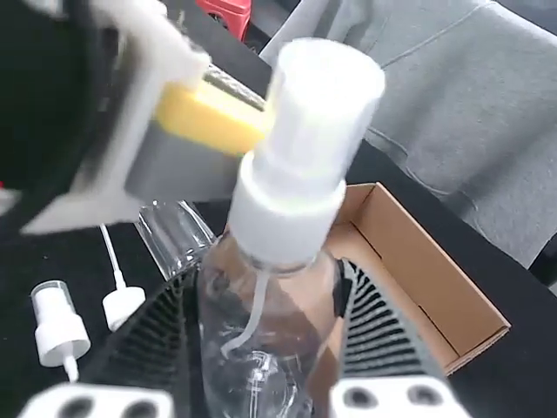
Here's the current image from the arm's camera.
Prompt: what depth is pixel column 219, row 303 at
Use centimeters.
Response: 10.7

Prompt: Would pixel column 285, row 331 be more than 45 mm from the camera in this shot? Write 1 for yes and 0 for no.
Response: 1

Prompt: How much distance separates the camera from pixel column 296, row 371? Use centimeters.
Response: 11.6

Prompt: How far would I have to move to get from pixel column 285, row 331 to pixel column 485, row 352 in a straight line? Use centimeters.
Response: 28.7

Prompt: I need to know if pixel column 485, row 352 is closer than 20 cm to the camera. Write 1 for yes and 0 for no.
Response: 0

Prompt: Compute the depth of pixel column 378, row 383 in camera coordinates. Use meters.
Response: 0.076

